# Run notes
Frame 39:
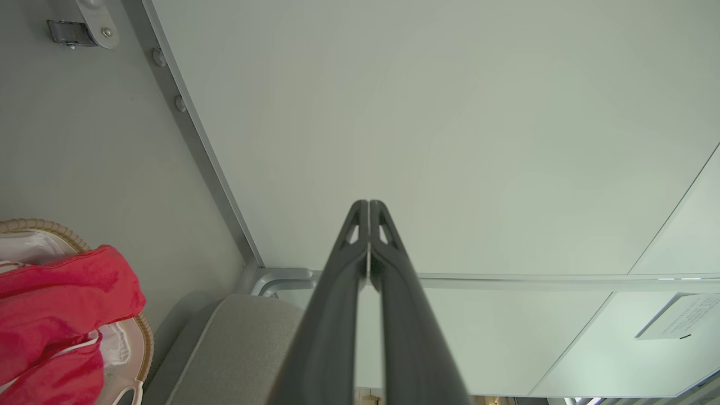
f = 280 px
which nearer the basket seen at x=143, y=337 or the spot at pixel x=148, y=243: The basket seen at x=143, y=337.
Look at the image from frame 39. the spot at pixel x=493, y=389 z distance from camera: 136 cm.
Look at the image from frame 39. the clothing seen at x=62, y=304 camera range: 27 cm.
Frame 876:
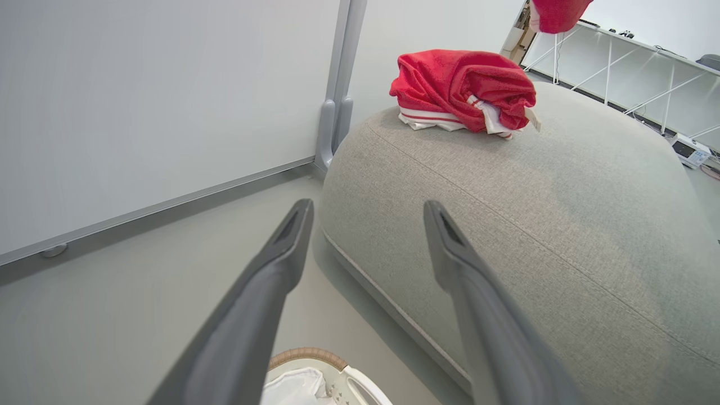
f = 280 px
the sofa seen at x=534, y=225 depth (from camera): 30 cm.
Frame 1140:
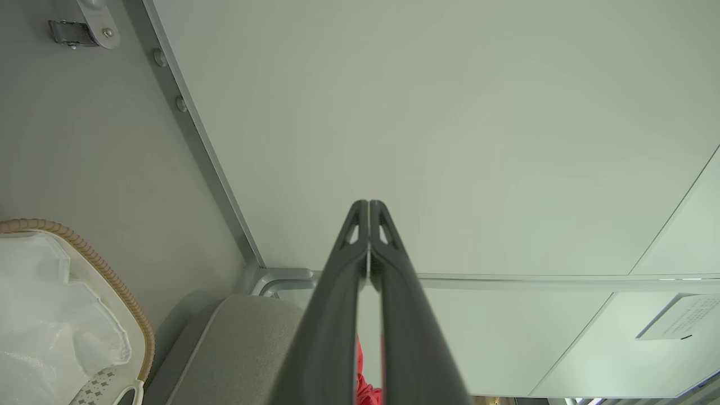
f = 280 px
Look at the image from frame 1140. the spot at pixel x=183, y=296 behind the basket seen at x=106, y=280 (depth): 31 cm.
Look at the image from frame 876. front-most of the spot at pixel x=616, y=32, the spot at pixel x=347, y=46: The spot at pixel x=347, y=46.
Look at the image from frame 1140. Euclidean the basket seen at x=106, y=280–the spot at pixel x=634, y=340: 164 cm.
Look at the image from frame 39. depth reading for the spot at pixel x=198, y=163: 72 cm.
